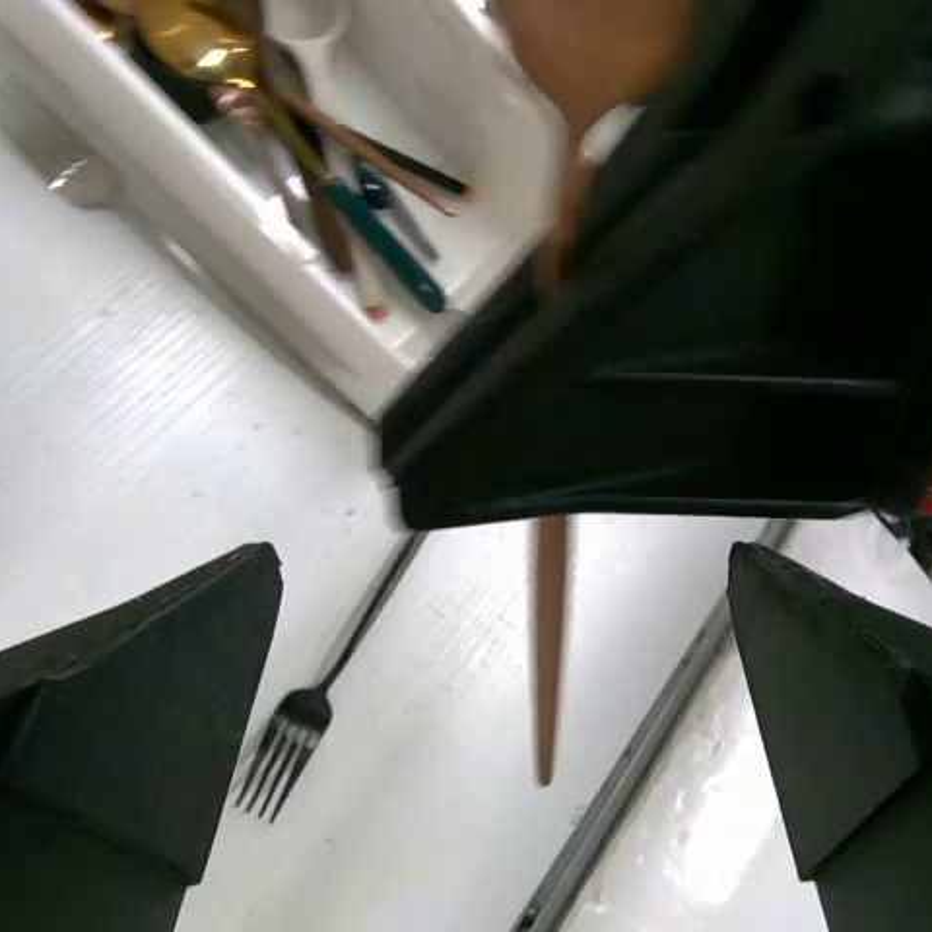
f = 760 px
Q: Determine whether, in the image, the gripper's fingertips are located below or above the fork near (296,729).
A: Above
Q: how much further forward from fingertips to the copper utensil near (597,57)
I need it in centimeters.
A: 4.2 cm
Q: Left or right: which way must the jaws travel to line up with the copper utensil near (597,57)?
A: Right
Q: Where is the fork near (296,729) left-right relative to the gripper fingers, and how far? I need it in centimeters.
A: Left 10.8 cm
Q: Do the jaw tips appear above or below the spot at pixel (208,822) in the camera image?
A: Above
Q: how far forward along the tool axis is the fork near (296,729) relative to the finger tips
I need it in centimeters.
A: 5.6 cm
